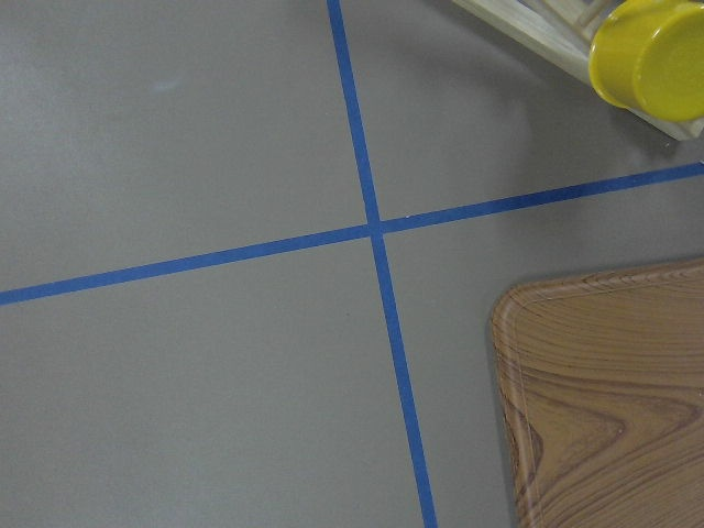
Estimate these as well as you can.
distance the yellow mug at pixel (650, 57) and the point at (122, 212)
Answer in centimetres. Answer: Straight line: 38.2 cm.
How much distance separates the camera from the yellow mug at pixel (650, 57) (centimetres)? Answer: I'd say 30.3 cm.
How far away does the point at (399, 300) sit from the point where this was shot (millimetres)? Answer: About 401 mm from the camera.
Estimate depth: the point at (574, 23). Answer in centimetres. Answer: It's 34.8 cm away.
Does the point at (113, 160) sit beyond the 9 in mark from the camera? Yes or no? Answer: Yes
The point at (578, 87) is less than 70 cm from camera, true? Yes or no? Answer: Yes
